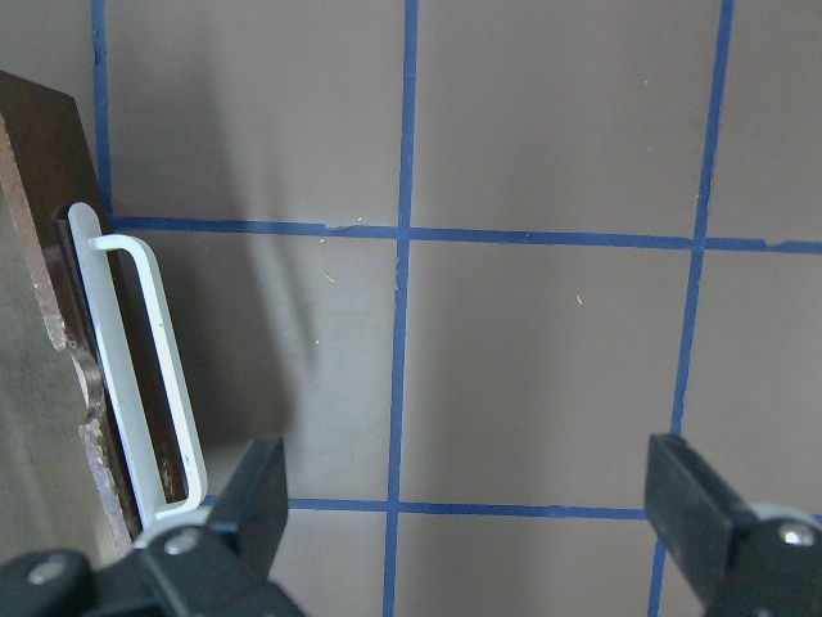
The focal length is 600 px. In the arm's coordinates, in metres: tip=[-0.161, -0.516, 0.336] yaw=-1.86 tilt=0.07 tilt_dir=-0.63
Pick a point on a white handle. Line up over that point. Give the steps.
White handle: at (93, 244)
Going straight down, the gripper lands at: (436, 295)
Offset right in the picture ≈ -0.205 m
Offset up in the picture ≈ 0.050 m
Picture right, in the arm's axes = (cos(yaw), sin(yaw)) = (cos(-1.86), sin(-1.86)) = (-0.285, -0.958)
Picture up, in the arm's axes = (-sin(yaw), cos(yaw)) = (0.958, -0.285)
Move = offset right × picture right + offset up × picture up = -0.205 × (-0.285, -0.958) + 0.050 × (0.958, -0.285) = (0.106, 0.182) m
Target = tip + move = (-0.161, -0.516) + (0.106, 0.182) = (-0.055, -0.334) m
Length of the move = √(0.106² + 0.182²) = 0.211 m
Already lined up (within 0.02 m)? 0.211 ≥ 0.02, so no
